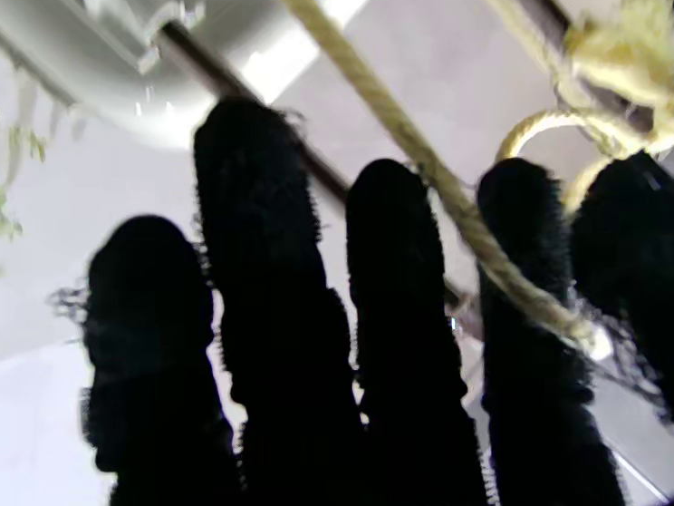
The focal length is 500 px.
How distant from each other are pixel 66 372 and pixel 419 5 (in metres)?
0.39

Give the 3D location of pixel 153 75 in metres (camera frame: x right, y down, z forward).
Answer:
(-0.061, -0.059, 0.171)

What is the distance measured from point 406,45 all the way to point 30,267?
32.6 centimetres

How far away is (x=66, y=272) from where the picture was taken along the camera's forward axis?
381 mm

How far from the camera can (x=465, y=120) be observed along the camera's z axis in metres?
0.41

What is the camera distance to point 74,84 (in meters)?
0.18

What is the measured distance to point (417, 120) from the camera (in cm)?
40.1

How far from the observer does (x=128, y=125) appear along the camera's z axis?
18.1 cm

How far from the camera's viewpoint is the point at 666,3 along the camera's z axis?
10.2 centimetres

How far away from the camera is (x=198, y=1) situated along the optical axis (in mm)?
163

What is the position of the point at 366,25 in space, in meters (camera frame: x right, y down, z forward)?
(0.024, -0.176, 0.380)

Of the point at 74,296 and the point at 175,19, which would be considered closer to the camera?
the point at 175,19

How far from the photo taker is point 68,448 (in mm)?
400

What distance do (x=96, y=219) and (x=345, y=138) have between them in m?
0.20

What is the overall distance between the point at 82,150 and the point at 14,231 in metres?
0.07

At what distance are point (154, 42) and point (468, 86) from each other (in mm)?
303

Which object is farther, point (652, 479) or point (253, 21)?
point (652, 479)

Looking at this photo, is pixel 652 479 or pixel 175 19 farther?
pixel 652 479

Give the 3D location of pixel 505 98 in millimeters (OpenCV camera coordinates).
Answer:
(146, -133, 412)

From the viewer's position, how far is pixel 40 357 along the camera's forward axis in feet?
1.27

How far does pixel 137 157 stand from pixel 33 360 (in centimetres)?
16.8
